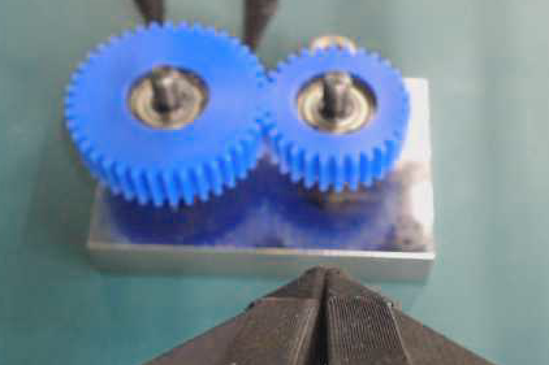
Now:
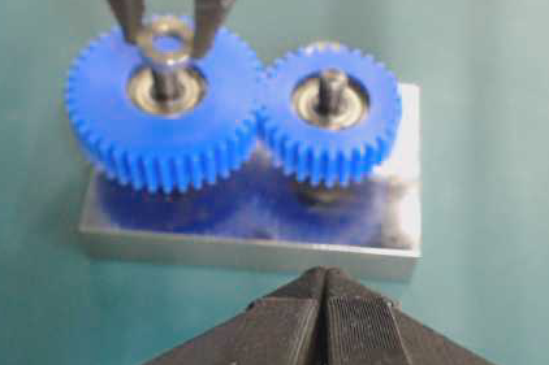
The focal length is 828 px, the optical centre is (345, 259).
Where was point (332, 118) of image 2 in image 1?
[338, 122]
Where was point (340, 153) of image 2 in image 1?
[347, 158]
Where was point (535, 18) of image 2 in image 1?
[544, 6]
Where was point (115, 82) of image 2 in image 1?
[115, 95]
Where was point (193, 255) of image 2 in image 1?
[203, 266]
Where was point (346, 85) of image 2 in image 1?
[351, 86]
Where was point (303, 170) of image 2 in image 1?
[311, 177]
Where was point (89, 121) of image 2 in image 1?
[90, 137]
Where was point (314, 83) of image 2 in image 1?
[318, 87]
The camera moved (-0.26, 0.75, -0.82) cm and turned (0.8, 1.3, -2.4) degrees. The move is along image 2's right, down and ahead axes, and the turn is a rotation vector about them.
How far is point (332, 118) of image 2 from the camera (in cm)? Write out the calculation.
Same point in image 1: (338, 122)
Lens distortion: small
Corrected for the turn = (338, 122) rotated by (-0.8, -1.3, 2.4) degrees = (325, 133)
Parallax in y = 133 - 118 = 15 px
Pixels from centre = 133 - 259 = -126 px
Depth = (focal length · move down - pixels from centre · move ahead) / parallax = (828 · 0.75 - (-126) · (-0.82)) / 15 = (621 - 103.32) / 15 = 517.68 / 15 = 34.5 cm
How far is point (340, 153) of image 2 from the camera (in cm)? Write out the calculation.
Same point in image 1: (347, 158)
Lens distortion: small
Corrected for the turn = (347, 158) rotated by (-0.8, -1.3, 2.4) degrees = (332, 169)
Parallax in y = 169 - 153 = 16 px
Pixels from centre = 169 - 259 = -90 px
Depth = (focal length · move down - pixels from centre · move ahead) / parallax = (828 · 0.75 - (-90) · (-0.82)) / 16 = (621 - 73.8) / 16 = 547.2 / 16 = 34.2 cm
